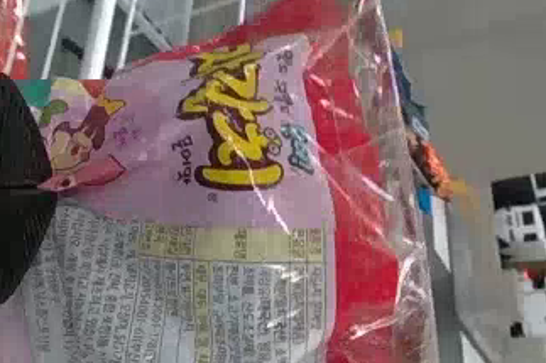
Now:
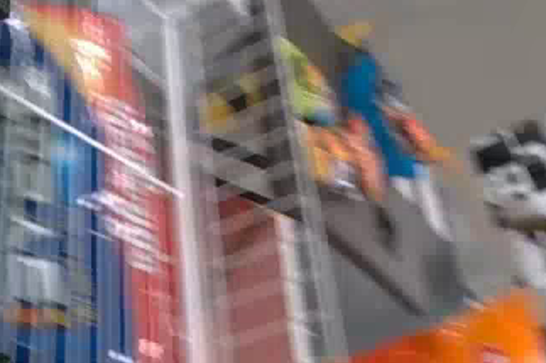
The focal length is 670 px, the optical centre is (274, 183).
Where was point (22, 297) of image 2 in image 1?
out of view
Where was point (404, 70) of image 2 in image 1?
[435, 91]
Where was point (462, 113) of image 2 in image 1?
[488, 148]
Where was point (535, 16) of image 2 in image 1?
out of view
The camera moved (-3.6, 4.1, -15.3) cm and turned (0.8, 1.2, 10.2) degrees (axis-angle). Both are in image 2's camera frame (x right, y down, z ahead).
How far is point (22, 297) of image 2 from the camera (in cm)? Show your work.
Match in image 1: out of view, so can't triangulate
Depth: about 39.0 cm
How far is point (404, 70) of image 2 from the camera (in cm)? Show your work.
Match in image 1: (435, 91)
Lens distortion: small
Corrected for the turn = (435, 91) rotated by (-0.8, -1.2, -10.2) degrees = (402, 75)
Disparity in y = 75 - 70 = 5 px, too small to triangulate
Depth: about 212.4 cm
